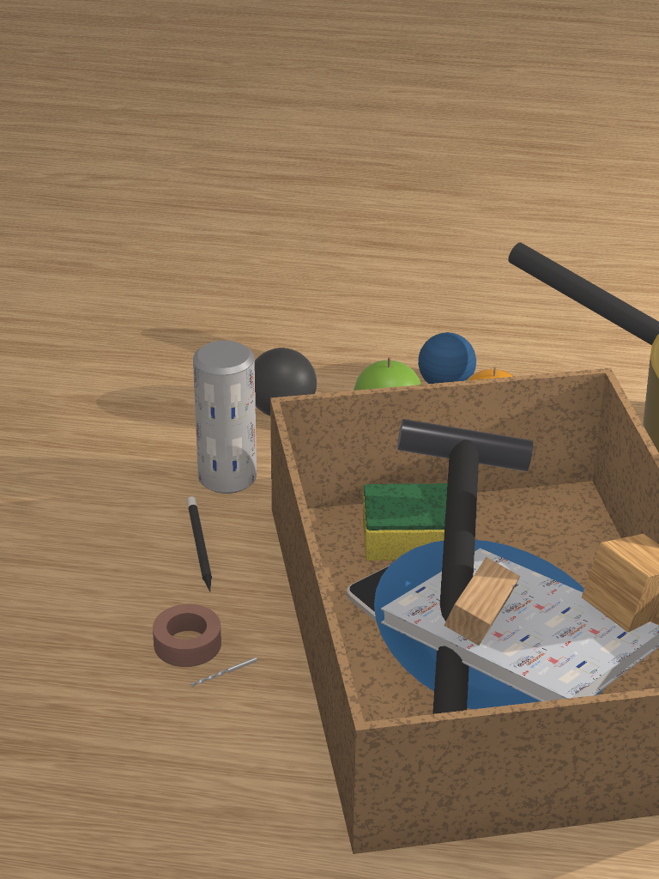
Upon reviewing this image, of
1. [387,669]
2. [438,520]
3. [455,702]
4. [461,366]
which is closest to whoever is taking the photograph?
[455,702]

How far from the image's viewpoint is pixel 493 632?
4.196ft

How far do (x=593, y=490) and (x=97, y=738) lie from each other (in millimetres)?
517

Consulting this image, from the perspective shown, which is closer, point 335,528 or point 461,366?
point 335,528

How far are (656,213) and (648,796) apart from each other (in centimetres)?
94.3

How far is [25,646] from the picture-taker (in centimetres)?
137.1

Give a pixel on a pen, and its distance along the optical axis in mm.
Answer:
(199,542), 1470 mm

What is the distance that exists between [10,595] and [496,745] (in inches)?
18.38

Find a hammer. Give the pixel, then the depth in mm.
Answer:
(459, 524), 1356 mm

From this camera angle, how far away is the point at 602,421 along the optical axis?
1.51 metres

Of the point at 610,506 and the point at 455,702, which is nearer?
the point at 455,702

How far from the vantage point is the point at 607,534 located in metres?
1.49

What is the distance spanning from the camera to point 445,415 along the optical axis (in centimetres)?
148.5

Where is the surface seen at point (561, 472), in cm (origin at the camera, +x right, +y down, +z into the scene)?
(20.9, 3.0, 154.3)

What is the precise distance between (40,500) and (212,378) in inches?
7.91

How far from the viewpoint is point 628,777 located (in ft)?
3.94

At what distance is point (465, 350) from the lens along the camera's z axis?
1.65m

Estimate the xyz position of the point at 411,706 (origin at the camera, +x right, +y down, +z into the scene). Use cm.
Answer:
(6.3, 20.5, 131.4)

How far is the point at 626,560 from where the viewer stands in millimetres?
1270
